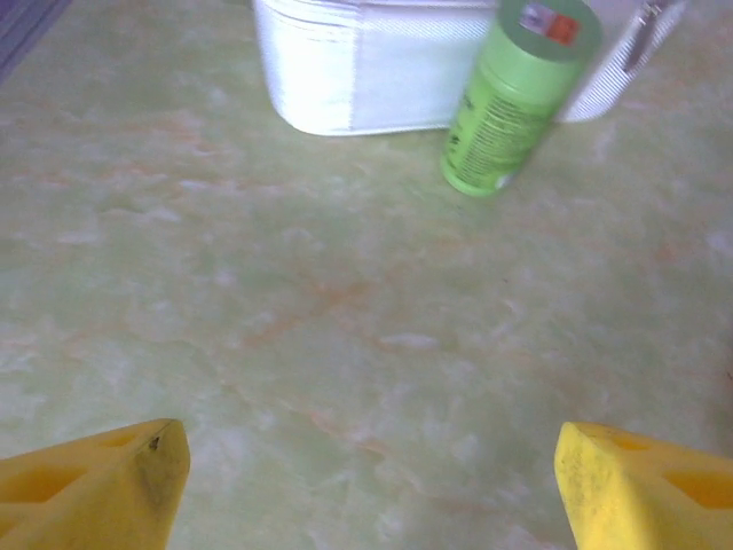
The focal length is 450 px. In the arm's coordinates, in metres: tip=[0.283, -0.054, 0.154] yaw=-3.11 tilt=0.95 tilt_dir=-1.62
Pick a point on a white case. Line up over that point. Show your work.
White case: at (352, 65)
Where the gripper would land: (339, 453)
Gap right in the picture ≈ -0.005 m (measured parallel to the ground, though from here the point appears right of the landing spot)
Gap up in the picture ≈ 0.191 m
Picture right, in the arm's axes = (cos(yaw), sin(yaw)) = (cos(-3.11), sin(-3.11)) = (-1.000, -0.032)
Picture up, in the arm's axes = (-sin(yaw), cos(yaw)) = (0.032, -1.000)
Move = gap right * picture right + gap up * picture up = -0.005 * (-1.000, -0.032) + 0.191 * (0.032, -1.000) = (0.011, -0.191) m
Target = tip + move = (0.283, -0.054) + (0.011, -0.191) = (0.294, -0.245) m
Length of the move = sqrt(0.011^2 + (-0.191)^2) = 0.191 m
Lined up before the move (within 0.02 m)? 0.191 >= 0.02, so no
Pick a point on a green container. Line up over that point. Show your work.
Green container: at (541, 46)
Where the gripper would land: (339, 453)
Gap right in the picture ≈ 0.076 m
Gap up in the picture ≈ 0.161 m
Picture right, in the arm's axes = (cos(yaw), sin(yaw)) = (cos(-3.11), sin(-3.11)) = (-1.000, -0.032)
Picture up, in the arm's axes = (-sin(yaw), cos(yaw)) = (0.032, -1.000)
Move = gap right * picture right + gap up * picture up = 0.076 * (-1.000, -0.032) + 0.161 * (0.032, -1.000) = (-0.071, -0.163) m
Target = tip + move = (0.283, -0.054) + (-0.071, -0.163) = (0.212, -0.217) m
Length of the move = sqrt((-0.071)^2 + (-0.163)^2) = 0.178 m
Lined up before the move (within 0.02 m)? 0.178 >= 0.02, so no
